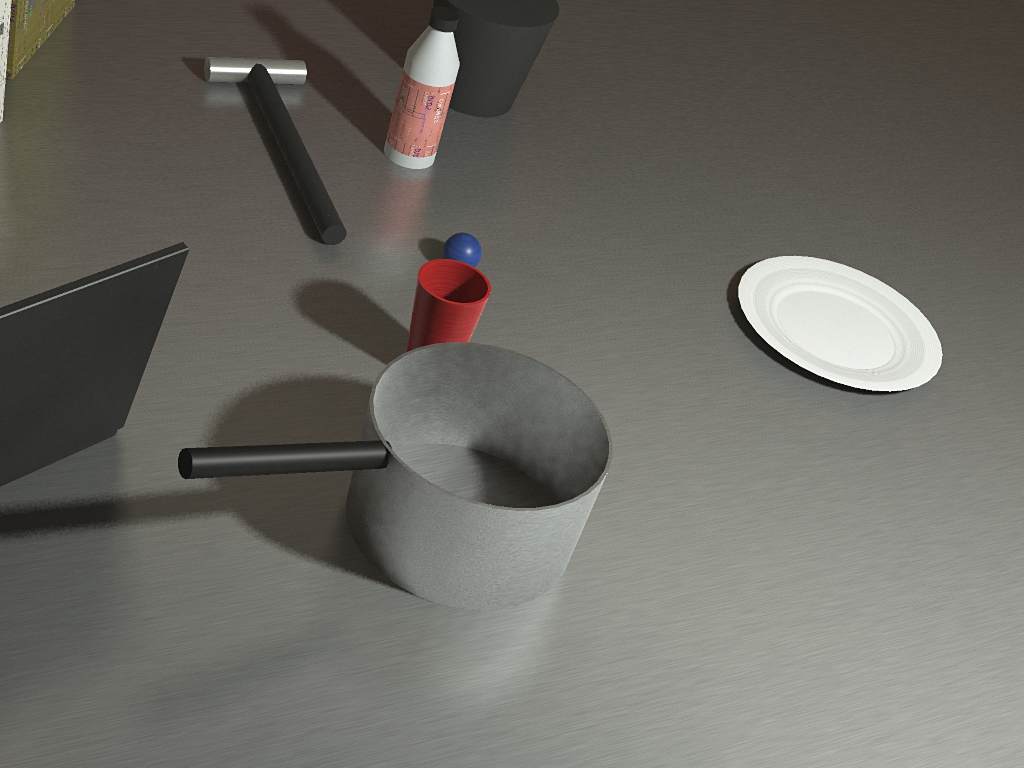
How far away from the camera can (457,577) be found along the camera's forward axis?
129.5cm

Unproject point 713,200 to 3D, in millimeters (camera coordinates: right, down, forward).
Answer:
(233, -212, 1916)

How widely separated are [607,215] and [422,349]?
51.8 cm

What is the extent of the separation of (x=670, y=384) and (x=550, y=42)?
2.206 ft

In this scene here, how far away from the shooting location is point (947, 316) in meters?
1.850

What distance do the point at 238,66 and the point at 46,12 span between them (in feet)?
0.690

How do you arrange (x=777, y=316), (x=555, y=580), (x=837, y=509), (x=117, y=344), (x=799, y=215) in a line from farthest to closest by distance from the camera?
(x=799, y=215)
(x=777, y=316)
(x=837, y=509)
(x=555, y=580)
(x=117, y=344)

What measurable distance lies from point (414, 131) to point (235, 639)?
71.6 centimetres

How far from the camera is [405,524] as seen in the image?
4.204ft

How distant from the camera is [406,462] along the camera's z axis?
1427 mm

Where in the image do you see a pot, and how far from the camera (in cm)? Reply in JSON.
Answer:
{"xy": [469, 450], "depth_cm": 146.1}

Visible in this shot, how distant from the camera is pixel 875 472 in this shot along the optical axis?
5.231 ft

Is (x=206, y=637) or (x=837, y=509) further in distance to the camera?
(x=837, y=509)

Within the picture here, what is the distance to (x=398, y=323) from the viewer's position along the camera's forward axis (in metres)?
1.583

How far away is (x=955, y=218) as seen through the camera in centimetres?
203.3

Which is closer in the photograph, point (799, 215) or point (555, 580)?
point (555, 580)

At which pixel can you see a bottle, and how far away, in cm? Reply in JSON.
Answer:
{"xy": [424, 93], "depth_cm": 174.4}

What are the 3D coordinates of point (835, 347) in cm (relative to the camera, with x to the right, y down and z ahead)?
(33.9, -3.8, 173.7)

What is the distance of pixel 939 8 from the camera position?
254.3 cm
